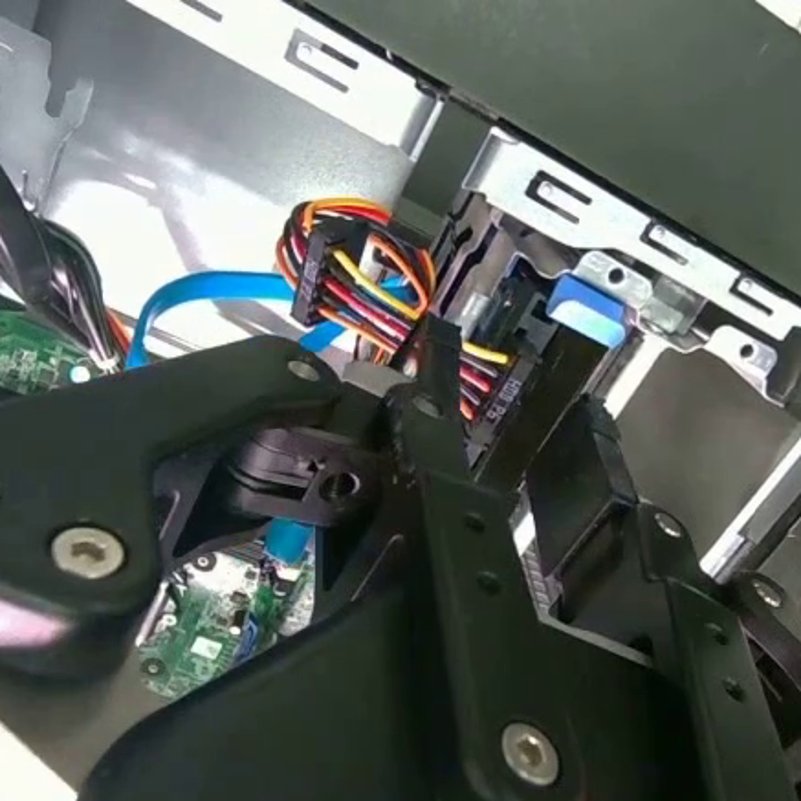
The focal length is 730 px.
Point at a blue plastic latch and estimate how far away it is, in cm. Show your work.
Pixel: (578, 307)
Edges: (553, 293), (626, 329)
Apparent span = sqrt((626 - 553)**2 + (329 - 293)**2) = 81 px
Real span ~ 1.7 cm
Distance = focal length * real span / apparent span = 730 * 1.7 / 81 = 15.3 cm
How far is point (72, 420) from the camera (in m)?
0.079
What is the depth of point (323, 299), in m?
0.163
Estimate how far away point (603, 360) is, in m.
0.167
